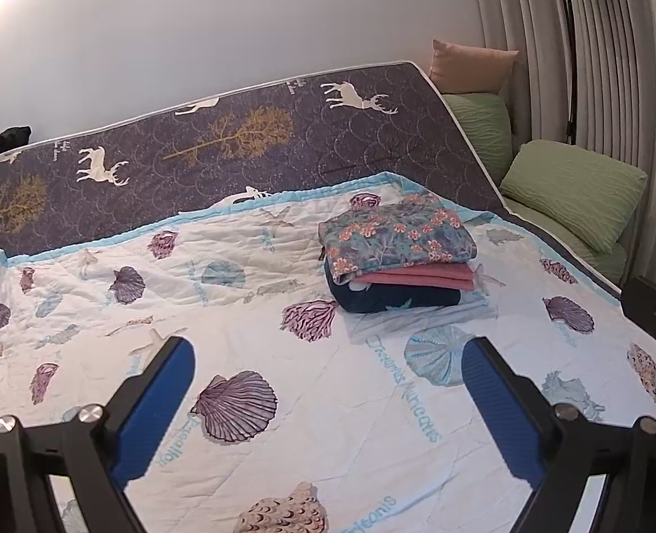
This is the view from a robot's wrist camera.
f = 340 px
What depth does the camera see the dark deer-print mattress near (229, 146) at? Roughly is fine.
1.02 m.

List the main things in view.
quilt, folded fabrics, mattress, cushions, curtain

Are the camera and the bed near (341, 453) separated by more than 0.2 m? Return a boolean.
True

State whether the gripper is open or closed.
The gripper is open.

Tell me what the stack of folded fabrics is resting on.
the white shell-print quilt

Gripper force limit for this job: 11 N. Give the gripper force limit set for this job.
11 N

